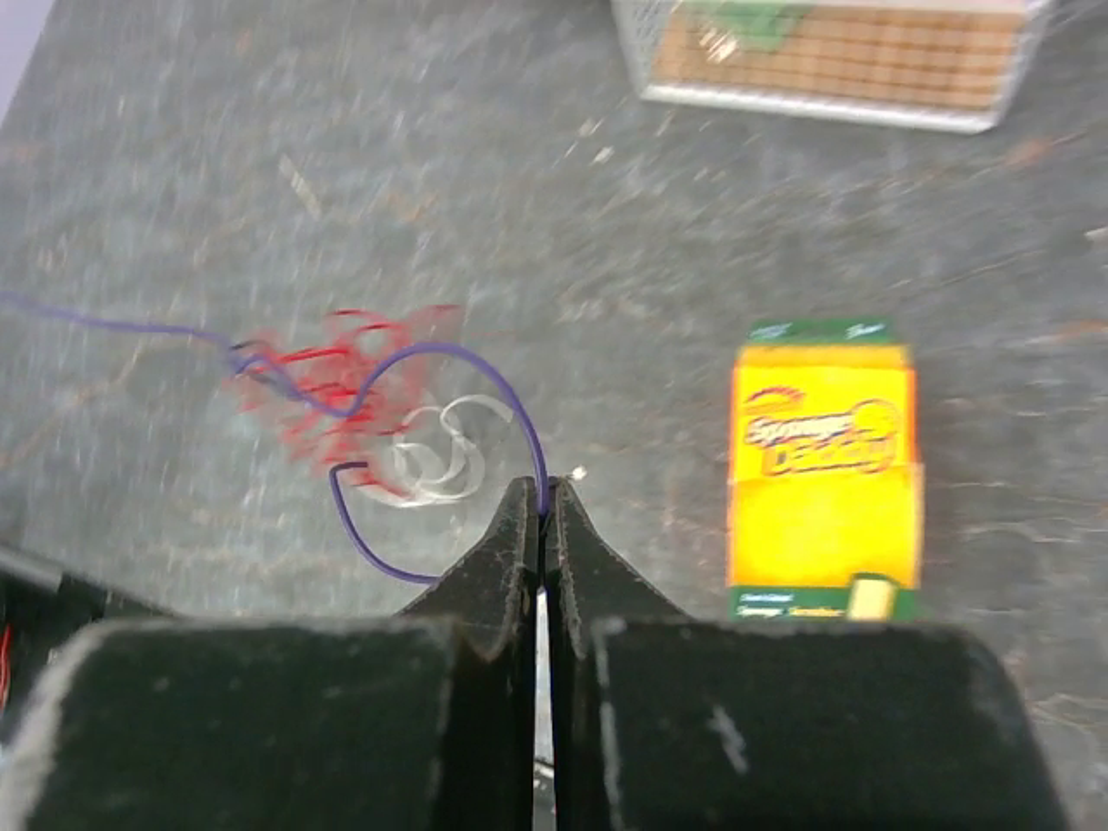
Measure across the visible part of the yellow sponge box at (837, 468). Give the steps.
Physical size ≈ 7.6 cm
Edges: (730, 467), (924, 469)
Size in pixels = √((924 - 730)² + (469 - 467)²) = 194 px
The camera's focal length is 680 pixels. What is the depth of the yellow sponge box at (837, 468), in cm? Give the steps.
Depth = focal length × physical size / size in pixels = 680 × 7.6 / 194 = 26.6 cm
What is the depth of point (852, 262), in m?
0.363
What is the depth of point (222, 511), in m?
0.448
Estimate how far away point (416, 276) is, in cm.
44.6
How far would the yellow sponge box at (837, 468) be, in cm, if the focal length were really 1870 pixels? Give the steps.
Depth = focal length × physical size / size in pixels = 1870 × 7.6 / 194 = 73.3 cm
